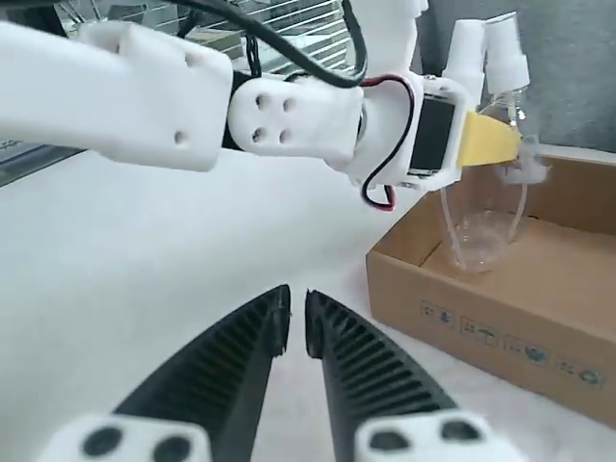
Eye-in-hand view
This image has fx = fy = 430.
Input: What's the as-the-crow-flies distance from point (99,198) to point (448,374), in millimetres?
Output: 391 millimetres
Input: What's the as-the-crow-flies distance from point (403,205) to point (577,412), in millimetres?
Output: 197 millimetres
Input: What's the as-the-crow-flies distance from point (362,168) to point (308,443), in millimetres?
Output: 133 millimetres
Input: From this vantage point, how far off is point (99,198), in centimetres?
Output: 45.8 centimetres
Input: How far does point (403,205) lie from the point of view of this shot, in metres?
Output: 0.362 metres
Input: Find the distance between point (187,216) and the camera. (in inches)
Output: 15.8 inches
